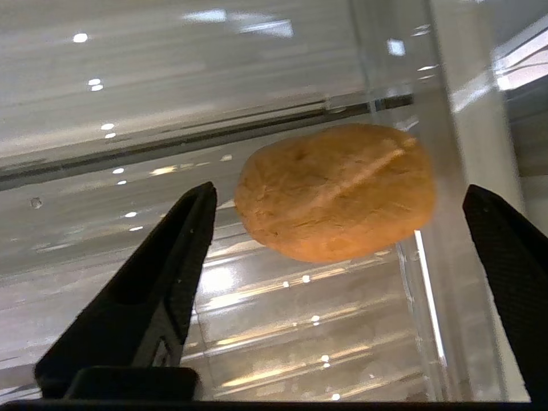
Input: Say how far pixel (x=391, y=138) is from the roll at pixel (x=335, y=192).
Output: Between pixel (x=391, y=138) and the roll at pixel (x=335, y=192), the distance is 0.030 m.
Input: How far does the roll at pixel (x=335, y=192) lie from the point of view of this shot?
Output: The distance between the camera and the roll at pixel (x=335, y=192) comes out to 0.134 m.
Input: Could you tell me how far apart pixel (x=345, y=227) and pixel (x=338, y=192) really are?
Output: In the real scene, pixel (x=345, y=227) and pixel (x=338, y=192) are separated by 0.014 m, point to point.
